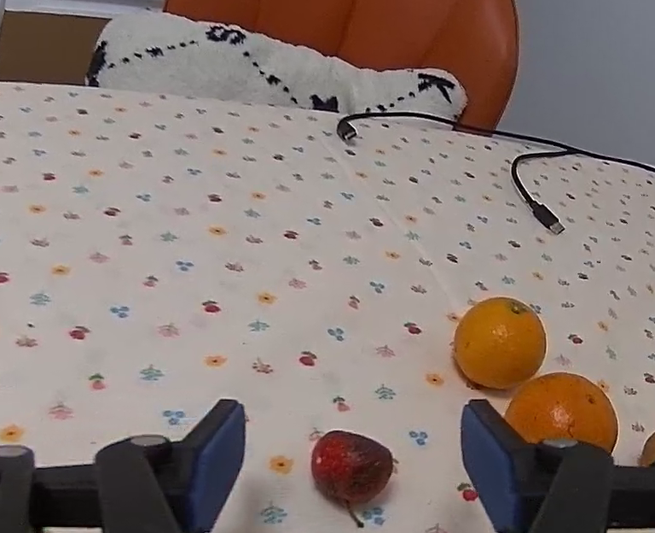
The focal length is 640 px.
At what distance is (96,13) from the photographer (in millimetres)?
1399

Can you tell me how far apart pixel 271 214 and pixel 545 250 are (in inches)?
6.78

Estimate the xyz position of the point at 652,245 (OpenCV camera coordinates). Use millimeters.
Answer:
(241, -15, 430)

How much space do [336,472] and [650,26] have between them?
137.2 cm

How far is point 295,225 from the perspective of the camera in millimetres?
331

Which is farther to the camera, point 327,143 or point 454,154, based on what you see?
point 454,154

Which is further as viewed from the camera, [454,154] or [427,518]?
[454,154]

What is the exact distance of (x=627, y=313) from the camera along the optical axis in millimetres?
342

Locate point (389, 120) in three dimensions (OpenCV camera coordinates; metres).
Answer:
(0.049, -0.117, 0.497)

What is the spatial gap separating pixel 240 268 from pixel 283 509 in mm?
126

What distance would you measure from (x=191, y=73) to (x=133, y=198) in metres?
0.46

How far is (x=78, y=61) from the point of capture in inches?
56.39

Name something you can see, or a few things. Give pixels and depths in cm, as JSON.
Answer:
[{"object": "white cushion", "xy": [276, 69], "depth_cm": 76.6}, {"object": "small dark-red fruit", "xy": [350, 466], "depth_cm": 18.7}, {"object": "orange chair", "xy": [354, 0], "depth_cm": 85.1}]

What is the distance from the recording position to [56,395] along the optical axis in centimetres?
20.1

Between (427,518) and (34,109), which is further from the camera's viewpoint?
(34,109)

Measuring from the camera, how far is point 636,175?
1.840 feet

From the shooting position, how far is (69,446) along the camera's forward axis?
0.611 ft

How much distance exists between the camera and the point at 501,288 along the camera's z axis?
330 mm
